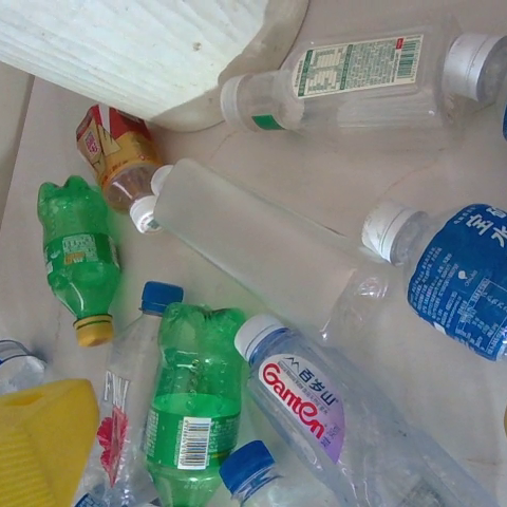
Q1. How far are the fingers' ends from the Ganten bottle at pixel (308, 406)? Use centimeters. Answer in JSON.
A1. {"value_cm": 12.7}

